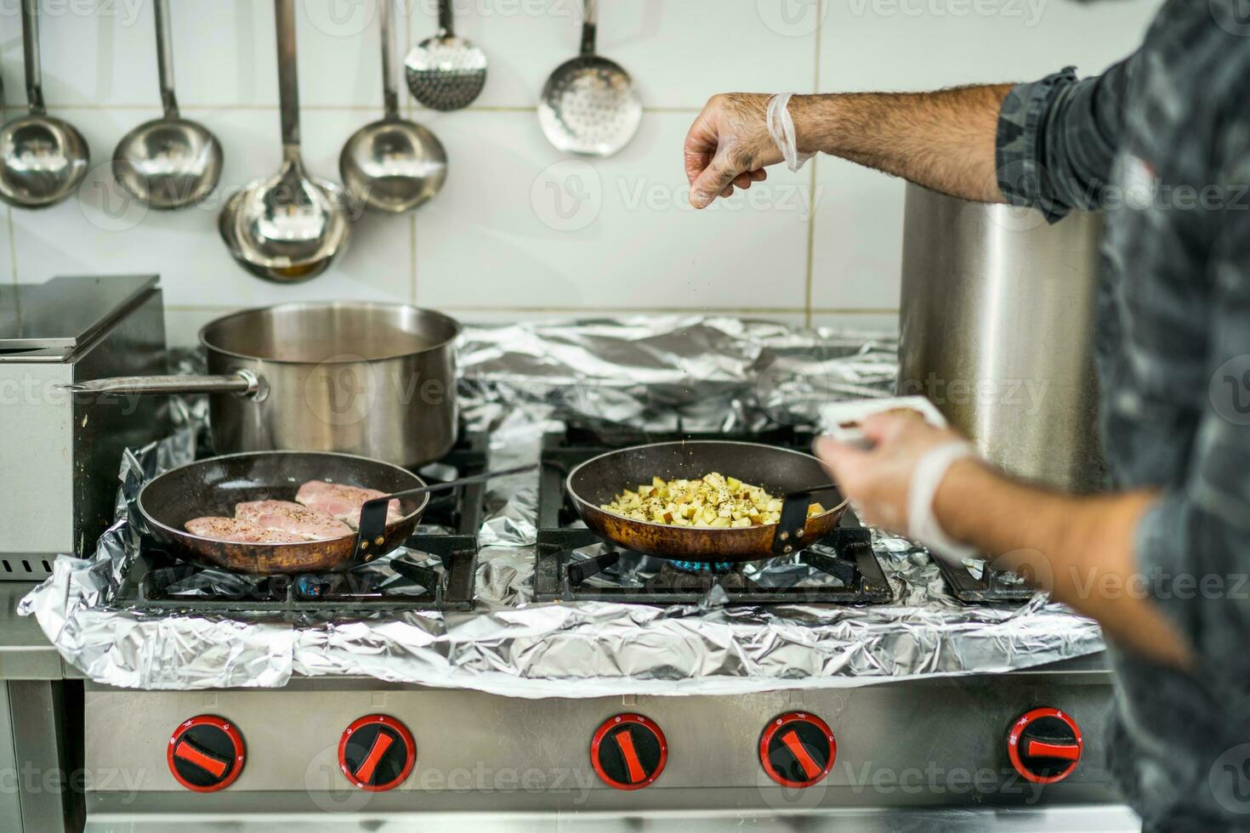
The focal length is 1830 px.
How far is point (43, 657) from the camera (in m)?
1.62
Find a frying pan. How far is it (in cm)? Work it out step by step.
Pixel: (266, 486)
Endpoints: (139, 511), (428, 498)
Apparent span = √((428 - 139)² + (511 - 498)²) = 289 px
Real span ≈ 28.9 cm
Distance = focal length · real span / apparent span = 1830 · 28.9 / 289 = 183.0 cm
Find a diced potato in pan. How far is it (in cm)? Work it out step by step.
Pixel: (701, 502)
Endpoints: (601, 505), (824, 507)
Apparent span = √((824 - 601)² + (507 - 505)²) = 223 px
Real span ≈ 21.6 cm
Distance = focal length · real span / apparent span = 1830 · 21.6 / 223 = 177.3 cm
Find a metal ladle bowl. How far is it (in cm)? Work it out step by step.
Pixel: (286, 223)
Endpoints: (225, 240), (349, 207)
Apparent span = √((349 - 225)² + (240 - 207)²) = 128 px
Real span ≈ 14.7 cm
Distance = focal length · real span / apparent span = 1830 · 14.7 / 128 = 210.2 cm
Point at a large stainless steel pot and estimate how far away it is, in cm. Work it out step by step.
Pixel: (324, 381)
Endpoints: (76, 385), (451, 381)
Apparent span = √((451 - 76)² + (385 - 381)²) = 375 px
Real span ≈ 38.6 cm
Distance = focal length · real span / apparent span = 1830 · 38.6 / 375 = 188.4 cm
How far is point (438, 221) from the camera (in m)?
2.17
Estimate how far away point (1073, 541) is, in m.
1.24
